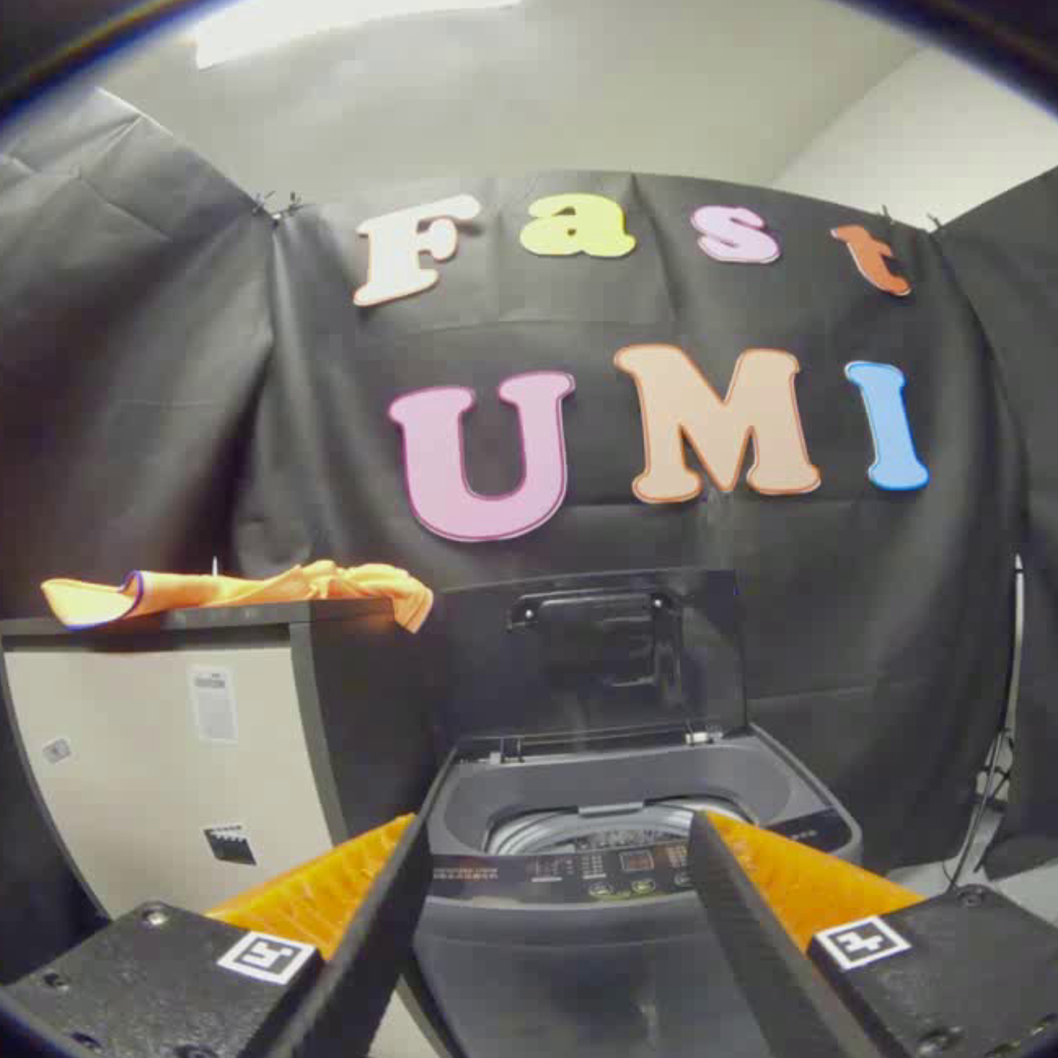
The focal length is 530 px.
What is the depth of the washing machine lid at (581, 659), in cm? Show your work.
Real size ≈ 34.4 cm
Edges: (447, 670), (740, 648)
Apparent size = √((740 - 447)² + (670 - 648)²) = 294 px
Depth = focal length × real size / apparent size = 530 × 34.4 / 294 = 62.0 cm
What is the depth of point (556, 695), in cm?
61.2
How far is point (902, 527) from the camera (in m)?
0.806
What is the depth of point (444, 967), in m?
0.319
